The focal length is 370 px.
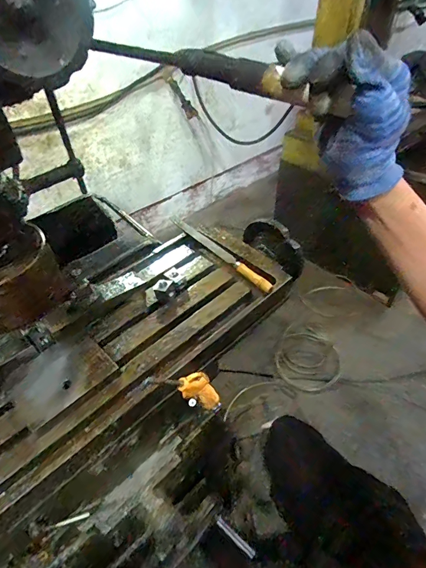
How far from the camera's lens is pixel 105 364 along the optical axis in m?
0.517

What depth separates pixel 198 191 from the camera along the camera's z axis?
226.5cm

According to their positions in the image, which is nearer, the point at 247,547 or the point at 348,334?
the point at 247,547

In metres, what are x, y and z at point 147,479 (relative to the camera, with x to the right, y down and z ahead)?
(-0.106, 0.314, 0.595)

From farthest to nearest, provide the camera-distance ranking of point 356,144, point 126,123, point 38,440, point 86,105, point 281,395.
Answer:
point 126,123 > point 86,105 > point 281,395 > point 38,440 > point 356,144

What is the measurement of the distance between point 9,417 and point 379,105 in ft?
1.733

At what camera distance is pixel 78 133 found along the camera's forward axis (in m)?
1.635

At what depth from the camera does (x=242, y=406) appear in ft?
4.537

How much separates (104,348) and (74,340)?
0.045 m

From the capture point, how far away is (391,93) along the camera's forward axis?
0.819ft

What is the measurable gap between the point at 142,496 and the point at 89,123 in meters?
1.544

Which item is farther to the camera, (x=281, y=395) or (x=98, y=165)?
(x=98, y=165)

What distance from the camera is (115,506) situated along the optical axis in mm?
563

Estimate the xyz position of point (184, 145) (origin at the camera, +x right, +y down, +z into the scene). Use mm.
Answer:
(-153, -757, 2025)

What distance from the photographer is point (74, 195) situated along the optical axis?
1.664 m

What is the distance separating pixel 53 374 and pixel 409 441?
131.4cm

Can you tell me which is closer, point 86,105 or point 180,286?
point 180,286

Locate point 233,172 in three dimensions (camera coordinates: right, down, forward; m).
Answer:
(0.138, -0.736, 2.435)

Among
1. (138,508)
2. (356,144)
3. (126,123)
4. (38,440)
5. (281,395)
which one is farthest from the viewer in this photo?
(126,123)

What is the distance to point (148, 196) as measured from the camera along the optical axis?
2.075m

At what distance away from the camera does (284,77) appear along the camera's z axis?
0.928 ft

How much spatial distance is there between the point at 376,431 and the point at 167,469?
1044mm

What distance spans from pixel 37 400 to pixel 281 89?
46.3 centimetres
